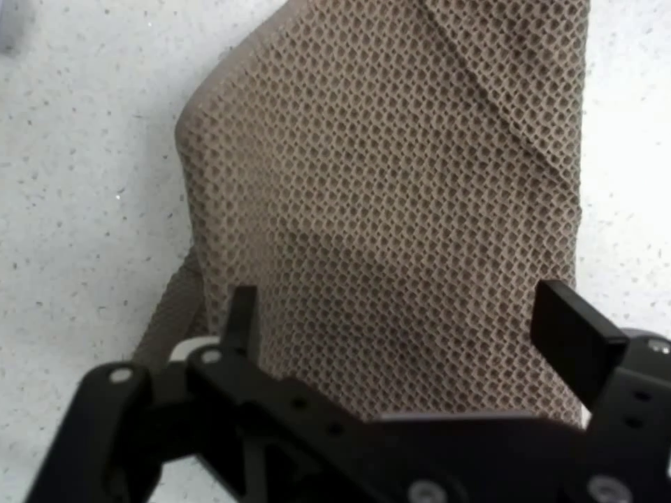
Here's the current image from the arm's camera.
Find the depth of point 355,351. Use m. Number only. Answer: 0.231
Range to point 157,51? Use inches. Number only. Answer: 8.6
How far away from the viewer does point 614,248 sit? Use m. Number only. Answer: 0.248
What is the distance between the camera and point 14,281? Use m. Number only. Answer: 0.229
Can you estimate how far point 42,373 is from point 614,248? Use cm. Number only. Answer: 27.8
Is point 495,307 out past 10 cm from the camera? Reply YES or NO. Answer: YES
